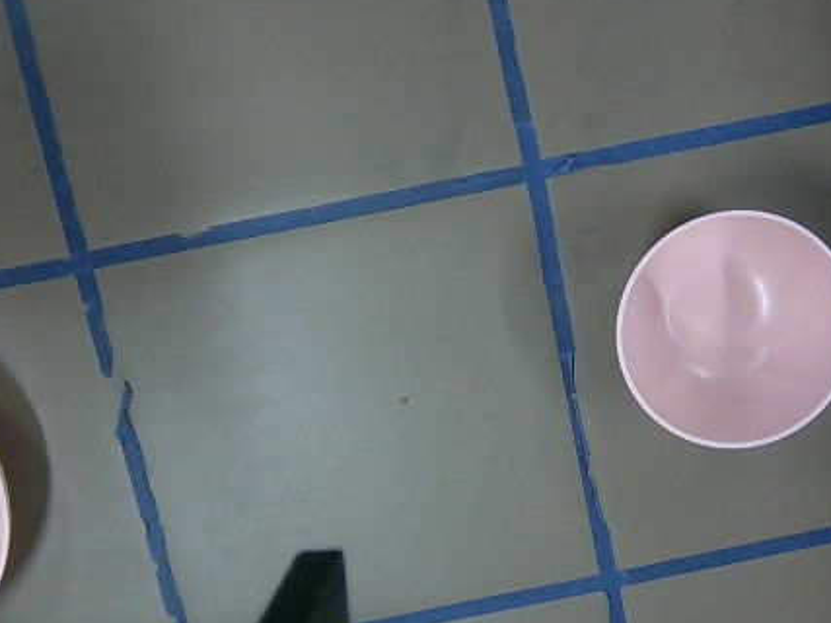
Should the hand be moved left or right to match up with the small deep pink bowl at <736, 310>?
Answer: right
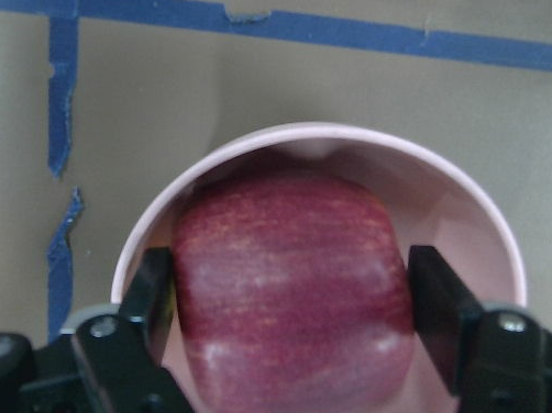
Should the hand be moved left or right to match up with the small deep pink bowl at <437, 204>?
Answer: right
